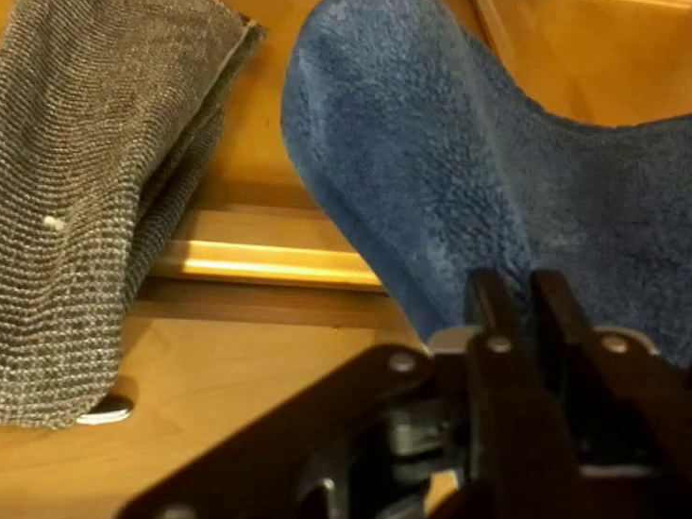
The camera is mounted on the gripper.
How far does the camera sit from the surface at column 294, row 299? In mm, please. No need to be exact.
338

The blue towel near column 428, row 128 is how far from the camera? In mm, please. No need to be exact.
196

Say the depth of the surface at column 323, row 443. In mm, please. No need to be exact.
99

